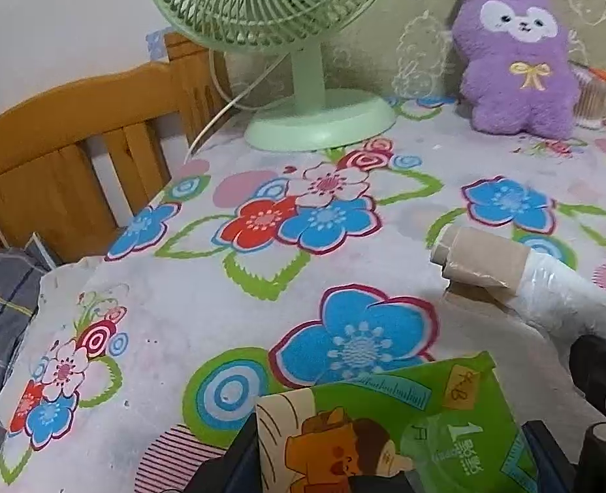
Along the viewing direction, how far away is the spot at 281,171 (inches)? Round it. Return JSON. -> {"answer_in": 15}
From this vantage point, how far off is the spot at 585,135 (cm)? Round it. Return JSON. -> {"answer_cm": 38}
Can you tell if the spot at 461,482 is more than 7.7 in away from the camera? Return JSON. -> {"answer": false}
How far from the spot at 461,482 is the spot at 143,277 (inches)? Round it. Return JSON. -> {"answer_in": 10}
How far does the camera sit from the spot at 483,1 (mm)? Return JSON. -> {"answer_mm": 372}
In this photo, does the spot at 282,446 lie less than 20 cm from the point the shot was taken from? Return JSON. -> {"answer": true}
